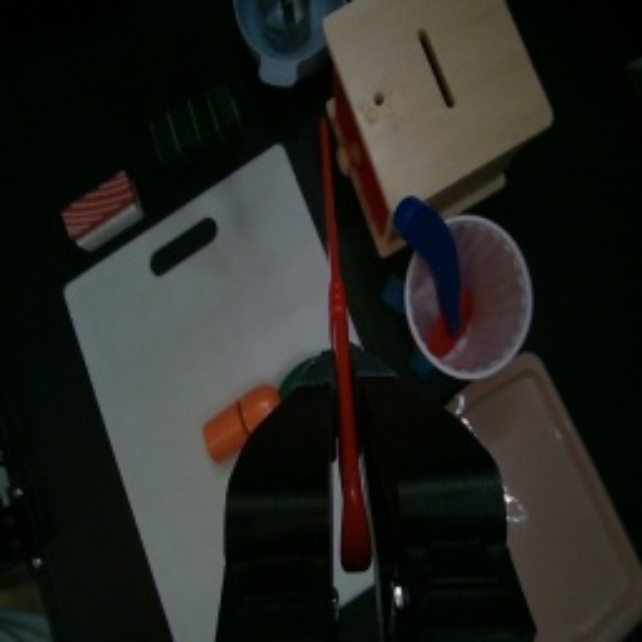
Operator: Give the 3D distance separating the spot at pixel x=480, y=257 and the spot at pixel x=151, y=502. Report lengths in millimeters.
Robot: 374
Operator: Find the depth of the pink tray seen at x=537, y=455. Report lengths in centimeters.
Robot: 38.7
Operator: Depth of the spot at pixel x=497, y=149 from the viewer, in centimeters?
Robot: 31.8
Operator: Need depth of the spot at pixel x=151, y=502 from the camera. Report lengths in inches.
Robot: 16.2
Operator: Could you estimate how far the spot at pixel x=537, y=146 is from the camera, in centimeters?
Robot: 43.9
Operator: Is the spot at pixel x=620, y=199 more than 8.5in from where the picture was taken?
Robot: yes
